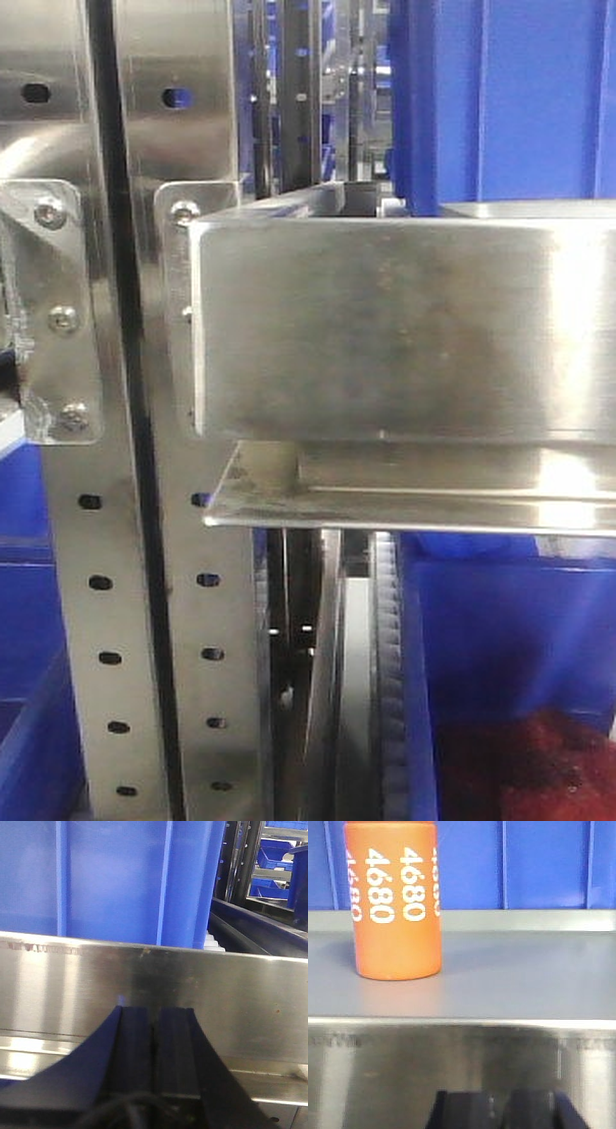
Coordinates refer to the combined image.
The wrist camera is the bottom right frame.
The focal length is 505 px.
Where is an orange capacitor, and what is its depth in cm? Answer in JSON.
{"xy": [392, 896], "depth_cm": 24.6}
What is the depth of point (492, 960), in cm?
30.9
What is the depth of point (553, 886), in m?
0.40
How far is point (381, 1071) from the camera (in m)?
0.18
